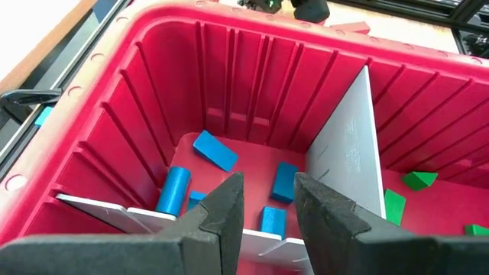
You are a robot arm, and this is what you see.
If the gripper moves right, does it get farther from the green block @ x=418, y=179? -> No
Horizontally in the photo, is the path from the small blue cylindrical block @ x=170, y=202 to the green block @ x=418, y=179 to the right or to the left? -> Right
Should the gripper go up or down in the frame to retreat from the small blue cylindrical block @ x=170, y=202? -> Up
